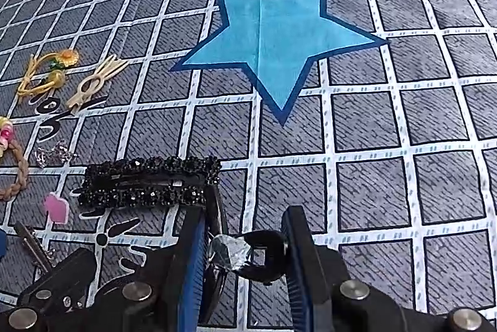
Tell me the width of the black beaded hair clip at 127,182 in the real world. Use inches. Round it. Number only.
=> 1
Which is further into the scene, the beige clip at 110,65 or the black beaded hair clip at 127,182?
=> beige clip
